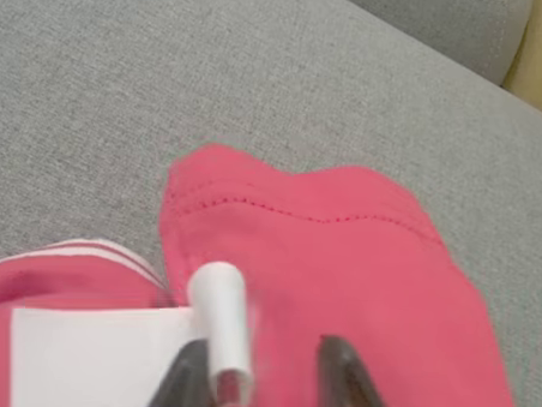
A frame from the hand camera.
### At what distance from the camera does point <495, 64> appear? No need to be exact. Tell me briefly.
Somewhere near 502 mm.

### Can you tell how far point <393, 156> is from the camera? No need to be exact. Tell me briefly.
That's 253 mm.

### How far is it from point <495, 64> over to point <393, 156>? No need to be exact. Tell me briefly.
I'd say 295 mm.

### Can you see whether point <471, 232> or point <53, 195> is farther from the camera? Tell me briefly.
Point <471, 232> is the farther one.

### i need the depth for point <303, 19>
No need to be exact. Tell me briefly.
Looks like 294 mm.

